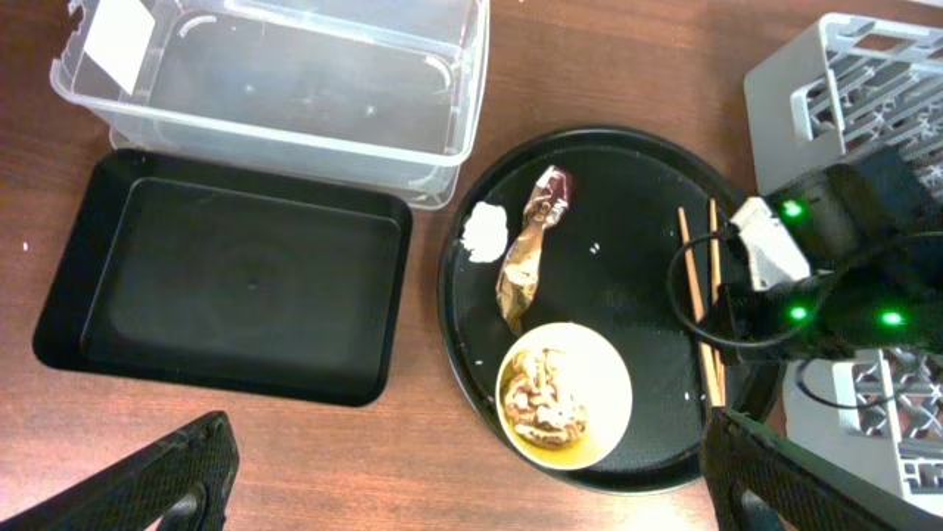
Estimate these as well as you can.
[request] teleop here, will the shallow black tray fit between the pads at 3 inches open? Answer yes or no.
[reply] No
[request] What depth does the camera see the shallow black tray at, in inches?
[reply] 16.8 inches
